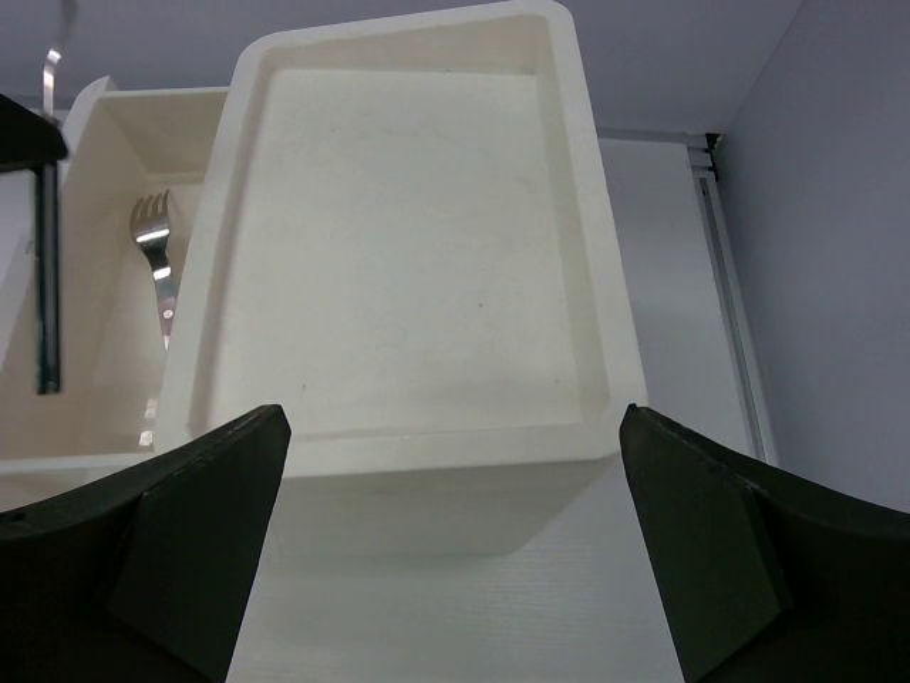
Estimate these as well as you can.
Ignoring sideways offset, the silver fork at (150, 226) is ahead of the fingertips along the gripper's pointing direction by 8.0 inches.
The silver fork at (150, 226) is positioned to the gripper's left.
